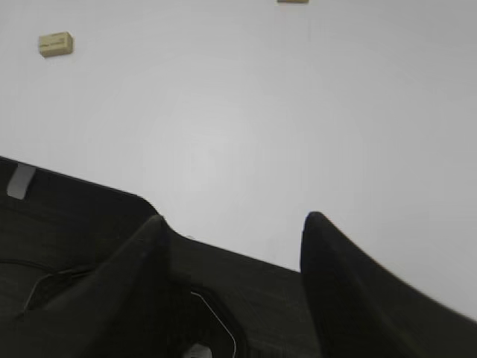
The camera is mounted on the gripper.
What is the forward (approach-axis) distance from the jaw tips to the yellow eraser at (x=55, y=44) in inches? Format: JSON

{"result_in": 12.4}

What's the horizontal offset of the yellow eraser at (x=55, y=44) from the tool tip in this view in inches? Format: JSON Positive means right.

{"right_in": -7.3}

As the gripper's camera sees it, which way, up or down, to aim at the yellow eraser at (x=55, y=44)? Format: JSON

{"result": "up"}

